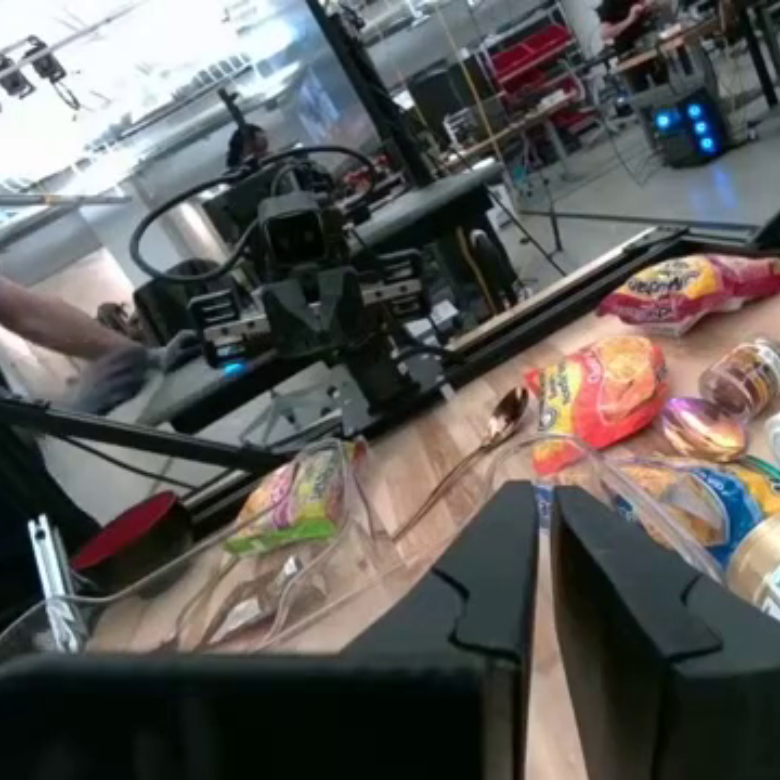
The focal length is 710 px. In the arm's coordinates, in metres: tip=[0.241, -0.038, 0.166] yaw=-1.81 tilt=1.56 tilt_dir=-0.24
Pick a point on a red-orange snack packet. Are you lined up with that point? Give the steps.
Red-orange snack packet: at (601, 391)
Where the gripper would land if it went straight down: below the picture
Gap right in the picture: about 0.011 m
Gap up in the picture: about 0.392 m
Picture right, in the arm's axes = (cos(yaw), sin(yaw)) = (cos(-1.81), sin(-1.81)) = (-0.237, -0.972)
Picture up, in the arm's axes = (-sin(yaw), cos(yaw)) = (0.972, -0.237)
Move = gap right * picture right + gap up * picture up = 0.011 * (-0.237, -0.972) + 0.392 * (0.972, -0.237) = (0.378, -0.104) m
New position = tip + move = (0.241, -0.038) + (0.378, -0.104) = (0.619, -0.142) m
Length of the move = sqrt(0.378^2 + (-0.104)^2) = 0.392 m
Lined up (within 0.02 m)? 0.392 >= 0.02, so no
